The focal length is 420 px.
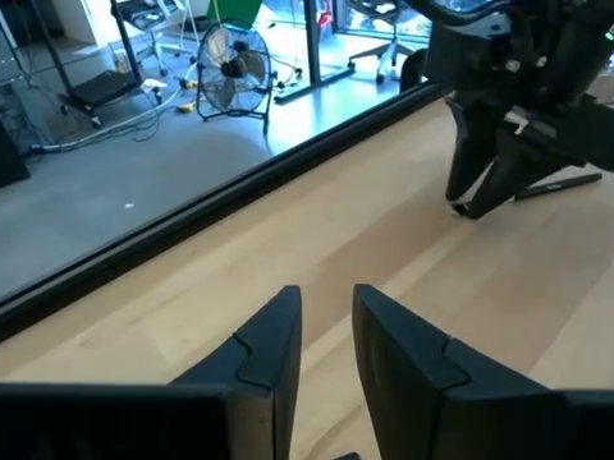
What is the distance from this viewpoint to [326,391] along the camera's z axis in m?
0.228

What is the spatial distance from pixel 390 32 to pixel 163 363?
3721 mm

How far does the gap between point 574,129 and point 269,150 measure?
2252 mm

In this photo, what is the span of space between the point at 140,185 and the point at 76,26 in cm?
192.4

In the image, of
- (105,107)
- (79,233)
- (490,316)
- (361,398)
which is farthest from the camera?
(105,107)

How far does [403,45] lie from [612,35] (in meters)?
3.366

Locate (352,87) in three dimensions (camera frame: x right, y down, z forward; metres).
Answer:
(0.337, -1.074, 3.157)

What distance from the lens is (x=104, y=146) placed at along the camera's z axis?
2.677m

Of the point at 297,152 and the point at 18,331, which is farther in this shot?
the point at 297,152

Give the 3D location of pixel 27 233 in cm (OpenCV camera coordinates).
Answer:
(-136.6, 1.5, 193.6)

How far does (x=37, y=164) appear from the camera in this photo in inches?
99.83

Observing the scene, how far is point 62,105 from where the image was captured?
2.983 m

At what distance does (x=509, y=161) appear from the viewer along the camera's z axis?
29.6 centimetres

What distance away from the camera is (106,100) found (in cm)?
292.6

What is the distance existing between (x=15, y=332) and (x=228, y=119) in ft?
9.005

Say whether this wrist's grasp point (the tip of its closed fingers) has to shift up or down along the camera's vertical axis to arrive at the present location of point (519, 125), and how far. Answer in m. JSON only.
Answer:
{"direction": "up", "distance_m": 0.088}

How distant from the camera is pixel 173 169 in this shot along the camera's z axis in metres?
2.338

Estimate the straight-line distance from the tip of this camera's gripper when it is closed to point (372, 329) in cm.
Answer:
2.7

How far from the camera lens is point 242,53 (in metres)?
2.610

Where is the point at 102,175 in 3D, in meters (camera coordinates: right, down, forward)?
(-1.191, -0.317, 2.348)

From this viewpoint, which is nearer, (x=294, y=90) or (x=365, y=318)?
(x=365, y=318)

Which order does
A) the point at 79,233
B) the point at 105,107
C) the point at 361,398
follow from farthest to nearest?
the point at 105,107
the point at 79,233
the point at 361,398

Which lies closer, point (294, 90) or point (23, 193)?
point (23, 193)

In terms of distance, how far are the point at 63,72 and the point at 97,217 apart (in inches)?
62.46

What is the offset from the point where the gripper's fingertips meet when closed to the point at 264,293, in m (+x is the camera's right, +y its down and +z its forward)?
(-0.034, 0.024, 0.180)

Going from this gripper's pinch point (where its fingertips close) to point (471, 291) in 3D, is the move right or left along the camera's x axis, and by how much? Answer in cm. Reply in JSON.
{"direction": "right", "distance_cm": 10.5}

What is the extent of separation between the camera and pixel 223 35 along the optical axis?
2675mm
